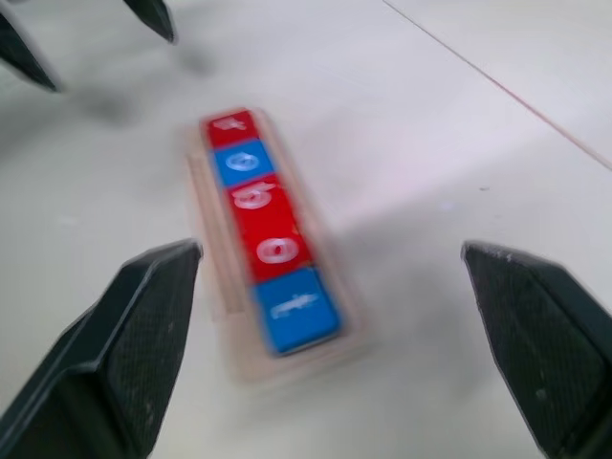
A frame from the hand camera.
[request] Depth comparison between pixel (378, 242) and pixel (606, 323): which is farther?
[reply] pixel (378, 242)
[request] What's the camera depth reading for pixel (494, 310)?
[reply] approx. 0.086 m
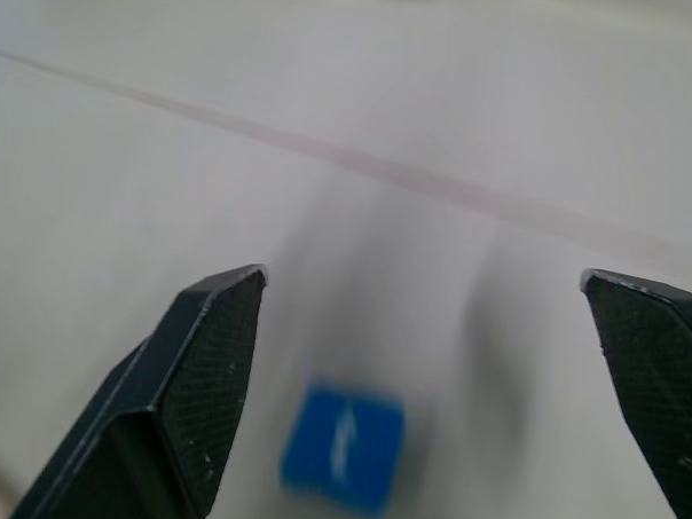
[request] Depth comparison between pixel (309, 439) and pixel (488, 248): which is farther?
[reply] pixel (488, 248)
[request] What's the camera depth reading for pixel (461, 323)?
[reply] approx. 0.153 m
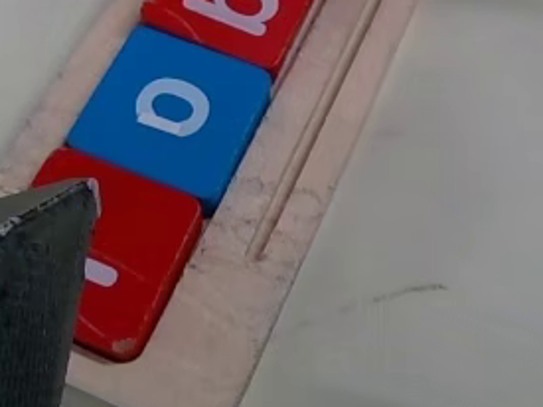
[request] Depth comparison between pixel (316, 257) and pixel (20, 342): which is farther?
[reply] pixel (316, 257)
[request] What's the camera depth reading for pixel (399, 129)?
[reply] approx. 0.159 m
